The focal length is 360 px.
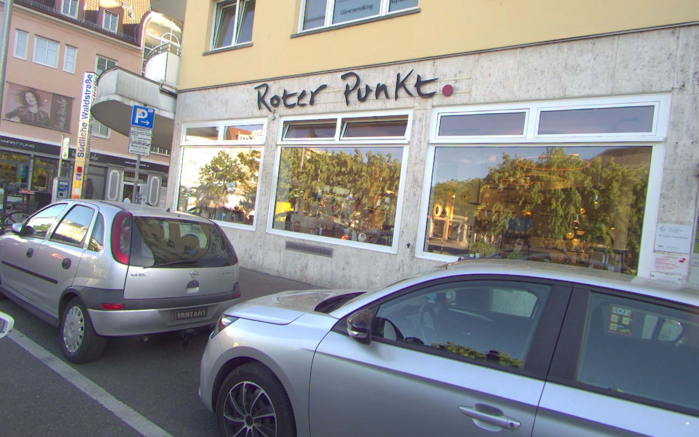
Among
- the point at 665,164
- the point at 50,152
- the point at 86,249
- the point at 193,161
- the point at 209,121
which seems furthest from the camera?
the point at 50,152

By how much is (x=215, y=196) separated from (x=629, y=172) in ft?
32.4

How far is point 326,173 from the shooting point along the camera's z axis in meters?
20.6

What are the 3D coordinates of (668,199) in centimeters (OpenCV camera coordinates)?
(414, -36, 468)

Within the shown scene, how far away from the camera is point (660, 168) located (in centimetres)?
478

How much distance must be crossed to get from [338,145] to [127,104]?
596cm

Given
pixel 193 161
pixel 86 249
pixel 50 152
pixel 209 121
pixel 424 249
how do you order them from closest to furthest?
pixel 86 249, pixel 424 249, pixel 209 121, pixel 193 161, pixel 50 152

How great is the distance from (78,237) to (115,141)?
2470 centimetres

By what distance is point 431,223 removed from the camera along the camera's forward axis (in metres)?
6.76

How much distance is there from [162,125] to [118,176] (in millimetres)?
16298

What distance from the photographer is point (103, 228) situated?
3327mm

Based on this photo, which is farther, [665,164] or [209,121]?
[209,121]

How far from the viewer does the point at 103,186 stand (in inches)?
944

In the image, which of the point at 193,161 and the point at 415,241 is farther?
the point at 193,161

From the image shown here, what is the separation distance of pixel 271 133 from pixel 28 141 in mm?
21734

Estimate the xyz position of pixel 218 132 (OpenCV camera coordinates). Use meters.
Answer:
(-4.13, -2.88, 11.16)

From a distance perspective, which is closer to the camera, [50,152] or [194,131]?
[194,131]

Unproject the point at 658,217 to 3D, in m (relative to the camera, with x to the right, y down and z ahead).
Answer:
(4.09, -0.13, 4.77)

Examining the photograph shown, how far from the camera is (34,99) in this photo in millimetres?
21306

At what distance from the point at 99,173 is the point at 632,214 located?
91.8 ft

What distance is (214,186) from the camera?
11165 millimetres

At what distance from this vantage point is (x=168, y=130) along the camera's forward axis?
11788mm

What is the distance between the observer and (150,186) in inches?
997
